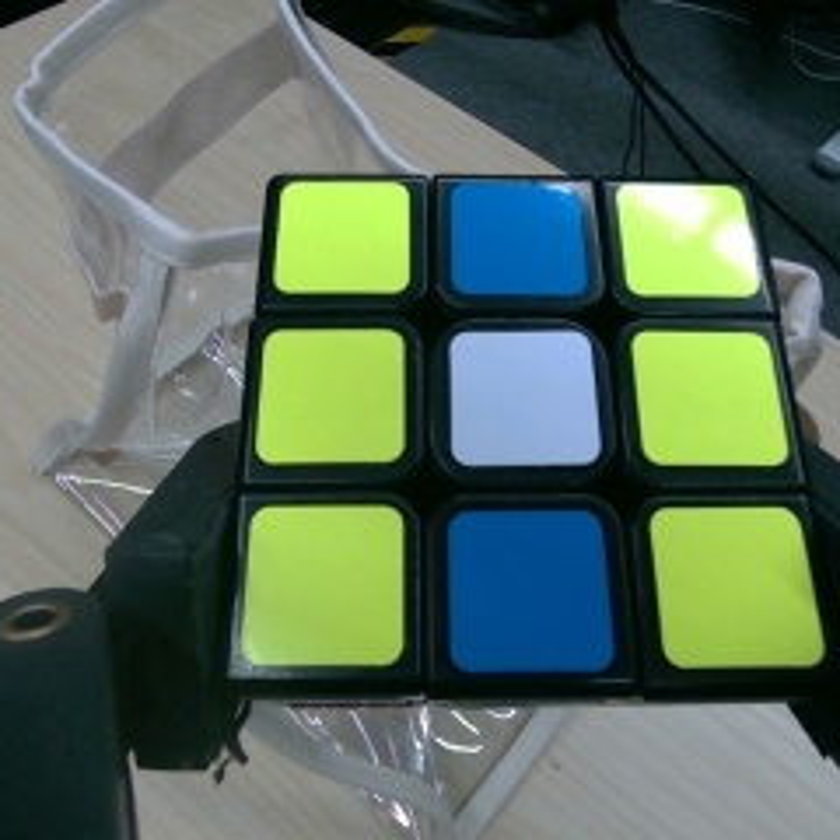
1. How wide should I open the fingers to get around the cube located at (526, 421)?
1: 47 cm
2: 12 cm
3: 23 cm
4: 6 cm
4: 6 cm
2. Using depth, how far is the bag located at (173, 264) from the cube located at (526, 421)?
1: 21 cm
2: 15 cm
2: 15 cm
3. If you measured from the camera, would the bag located at (173, 264) or the cube located at (526, 421) be closer?
1: the bag
2: the cube
2: the cube
